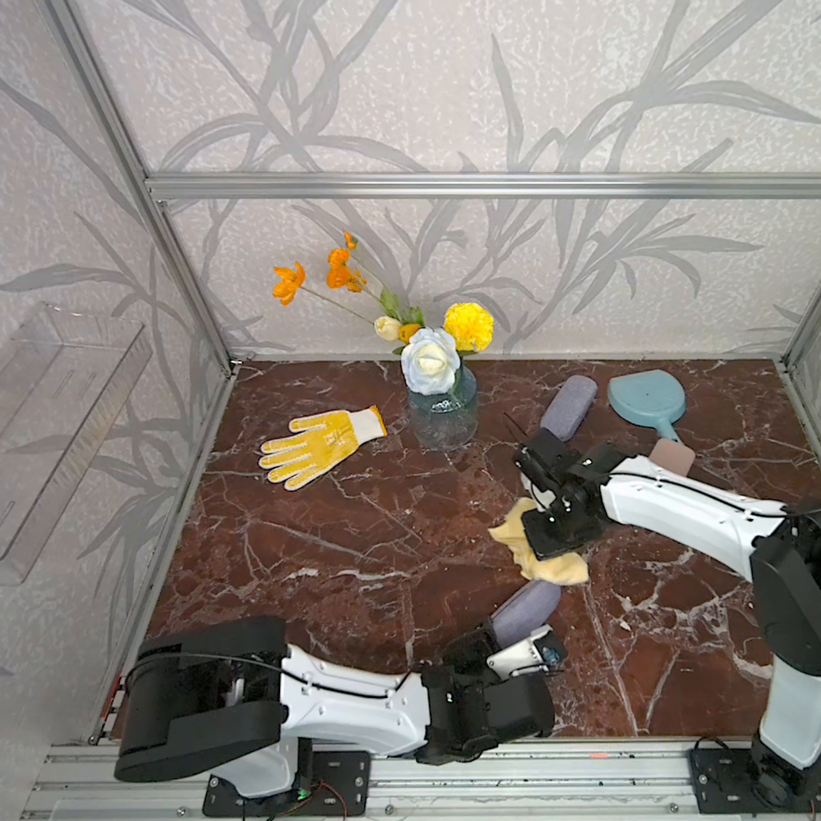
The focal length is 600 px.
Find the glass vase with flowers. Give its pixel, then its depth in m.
(443, 391), 0.786 m
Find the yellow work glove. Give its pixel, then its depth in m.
(316, 442), 1.095 m
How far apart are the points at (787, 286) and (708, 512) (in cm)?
78.1
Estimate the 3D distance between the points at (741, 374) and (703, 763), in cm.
73.3
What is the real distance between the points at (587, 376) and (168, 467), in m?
0.80
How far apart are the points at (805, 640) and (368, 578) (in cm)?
63.1
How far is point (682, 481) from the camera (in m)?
0.59
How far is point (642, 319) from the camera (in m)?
1.21
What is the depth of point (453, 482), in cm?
104.4
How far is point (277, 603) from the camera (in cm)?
90.6
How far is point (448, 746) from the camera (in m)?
0.59
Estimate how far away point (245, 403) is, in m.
1.16
